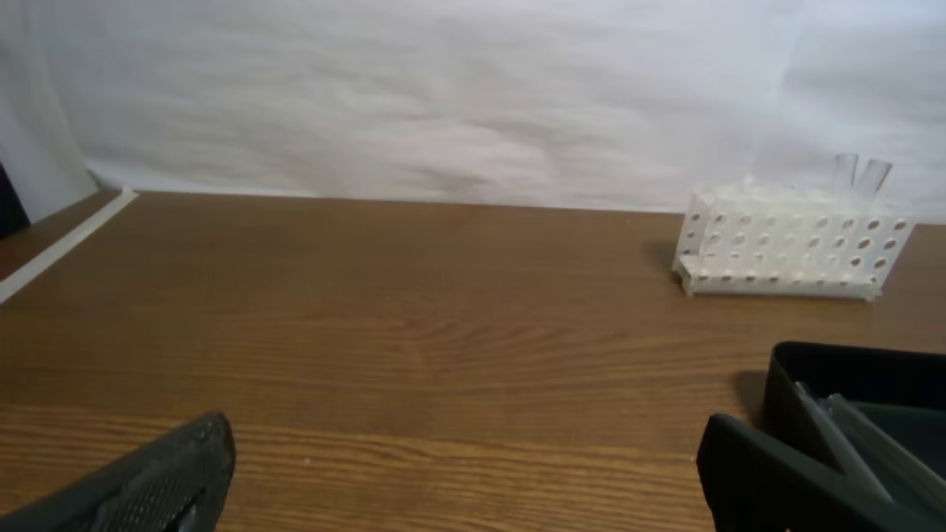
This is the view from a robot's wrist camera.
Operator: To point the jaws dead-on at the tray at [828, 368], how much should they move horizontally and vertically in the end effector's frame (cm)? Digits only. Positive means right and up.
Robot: +24.8, -13.5
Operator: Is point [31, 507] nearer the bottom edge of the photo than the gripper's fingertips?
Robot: Yes.
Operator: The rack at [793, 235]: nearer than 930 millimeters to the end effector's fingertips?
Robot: Yes.
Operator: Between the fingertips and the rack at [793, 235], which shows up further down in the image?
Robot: The fingertips.
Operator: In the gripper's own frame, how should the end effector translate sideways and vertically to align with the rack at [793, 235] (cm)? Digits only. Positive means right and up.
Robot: +28.6, -8.9
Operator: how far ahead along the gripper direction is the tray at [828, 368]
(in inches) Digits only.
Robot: 7.9
